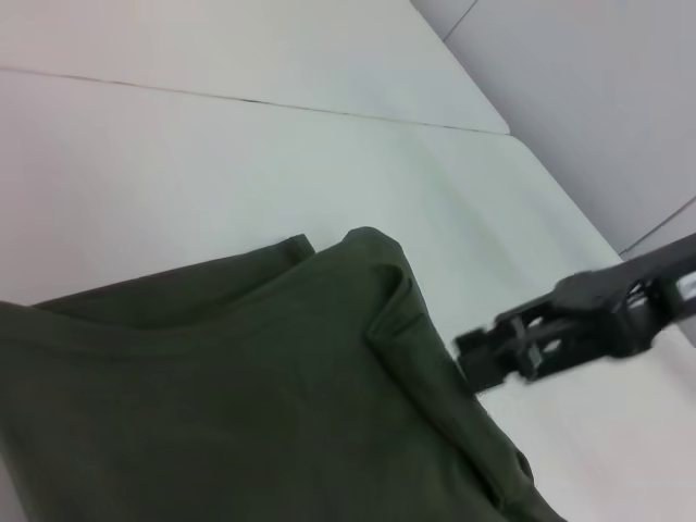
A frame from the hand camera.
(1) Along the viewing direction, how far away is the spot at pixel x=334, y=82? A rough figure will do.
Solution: 0.62 m
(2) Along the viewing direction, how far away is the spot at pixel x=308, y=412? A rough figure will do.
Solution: 0.33 m
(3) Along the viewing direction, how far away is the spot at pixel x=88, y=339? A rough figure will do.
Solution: 0.29 m
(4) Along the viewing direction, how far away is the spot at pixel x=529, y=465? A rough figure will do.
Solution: 0.40 m
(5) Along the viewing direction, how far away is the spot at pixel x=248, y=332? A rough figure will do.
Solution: 0.34 m
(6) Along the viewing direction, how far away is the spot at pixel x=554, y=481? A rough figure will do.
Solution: 0.43 m
